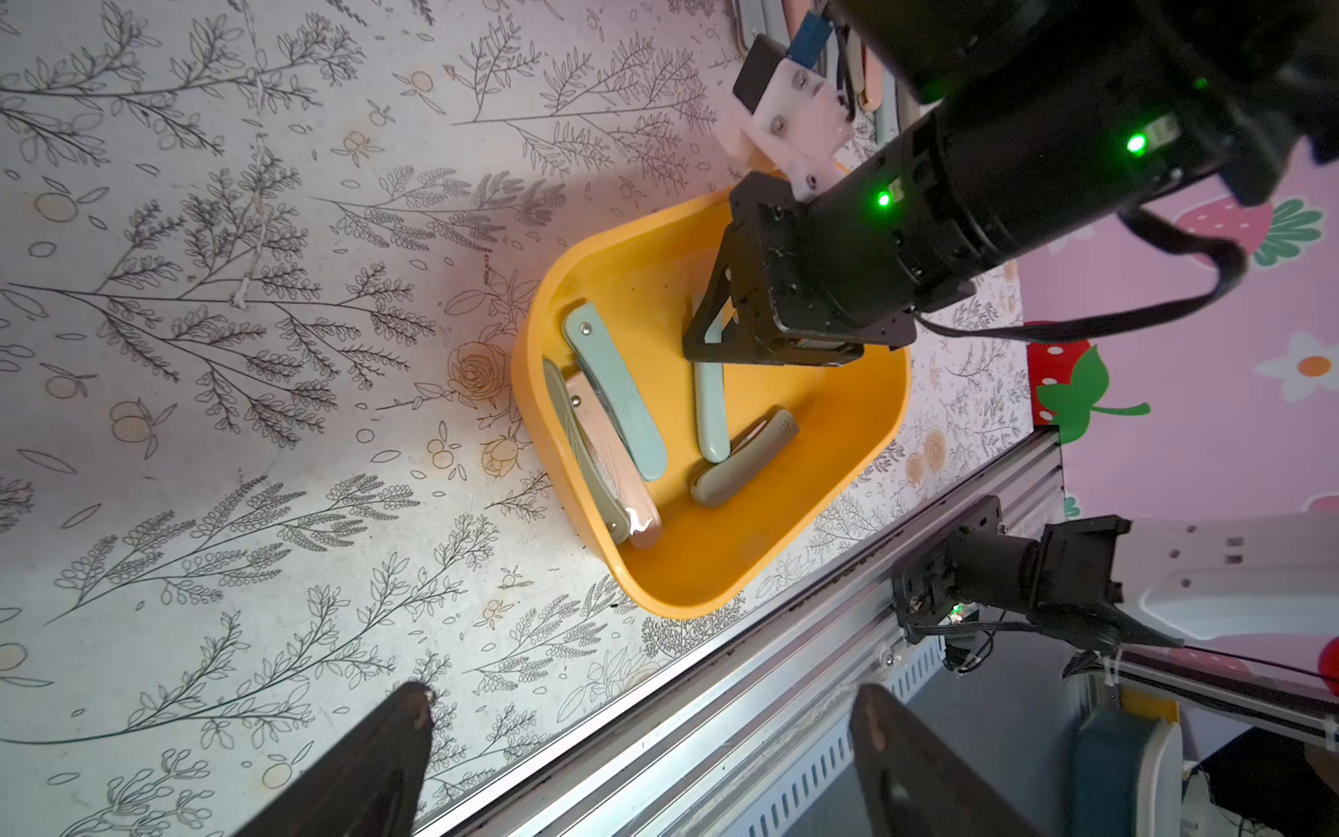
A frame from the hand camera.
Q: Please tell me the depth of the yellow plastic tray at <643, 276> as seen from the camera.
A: 0.273 m
